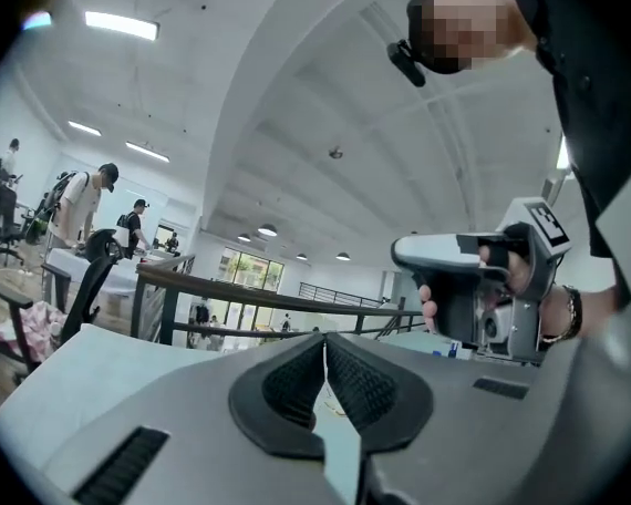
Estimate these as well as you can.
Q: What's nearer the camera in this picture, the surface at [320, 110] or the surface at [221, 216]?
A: The surface at [320, 110].
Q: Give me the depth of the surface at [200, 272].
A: 640 cm.
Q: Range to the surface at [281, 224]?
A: 722 cm.
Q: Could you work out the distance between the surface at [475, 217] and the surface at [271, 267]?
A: 776 cm.
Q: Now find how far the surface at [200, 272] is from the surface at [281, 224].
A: 409 cm.
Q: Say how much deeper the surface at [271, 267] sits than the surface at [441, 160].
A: 544 cm.
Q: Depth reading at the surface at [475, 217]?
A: 314 cm.
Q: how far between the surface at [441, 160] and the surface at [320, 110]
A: 222 cm.
